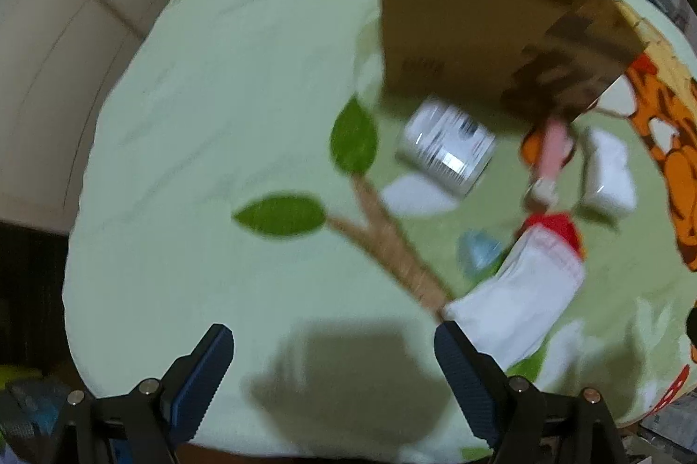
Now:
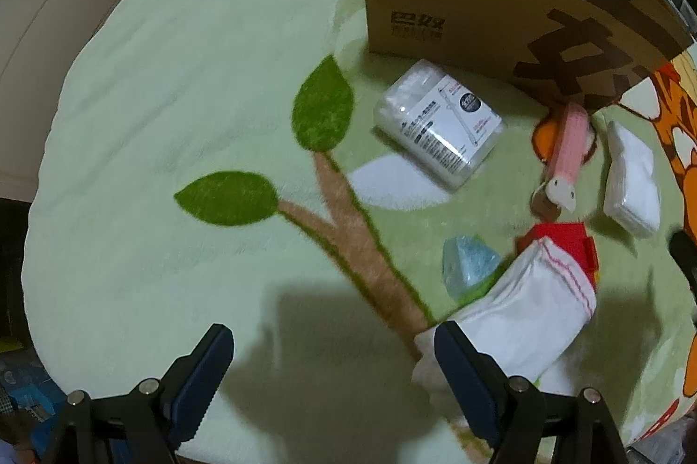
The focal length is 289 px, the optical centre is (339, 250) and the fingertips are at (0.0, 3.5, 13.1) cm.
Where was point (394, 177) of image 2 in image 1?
[415, 192]
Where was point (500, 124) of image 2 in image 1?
[493, 142]
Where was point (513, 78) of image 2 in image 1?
[501, 104]
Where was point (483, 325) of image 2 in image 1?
[492, 294]
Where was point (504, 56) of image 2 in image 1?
[493, 86]
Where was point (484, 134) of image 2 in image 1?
[480, 152]
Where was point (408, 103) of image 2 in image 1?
[423, 132]
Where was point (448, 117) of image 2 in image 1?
[453, 141]
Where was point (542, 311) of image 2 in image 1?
[539, 282]
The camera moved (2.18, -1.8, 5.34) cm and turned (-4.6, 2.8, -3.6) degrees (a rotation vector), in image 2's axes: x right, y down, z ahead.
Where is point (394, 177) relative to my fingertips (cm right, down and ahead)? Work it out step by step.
Same point in image 1: (415, 192)
Lens distortion: too large to triangulate
Depth by eye ~ 19.6 cm
Right of the camera ~ 3.9 cm
Down from the camera ~ -5.1 cm
Offset = (right, down, depth) - fingertips = (3.9, -5.1, 19.6) - (0.0, 3.5, 13.1) = (3.9, -8.6, 6.5) cm
Between the fingers? no
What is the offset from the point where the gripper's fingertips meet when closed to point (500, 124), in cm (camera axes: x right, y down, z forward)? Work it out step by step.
Same point in image 1: (493, 142)
Lens distortion: too large to triangulate
Depth by eye ~ 15.5 cm
Right of the camera ~ 10.6 cm
Down from the camera ~ -8.3 cm
Offset = (right, down, depth) - fingertips = (10.6, -8.3, 15.5) - (0.0, 3.5, 13.1) = (10.6, -11.8, 2.4) cm
Between the fingers? no
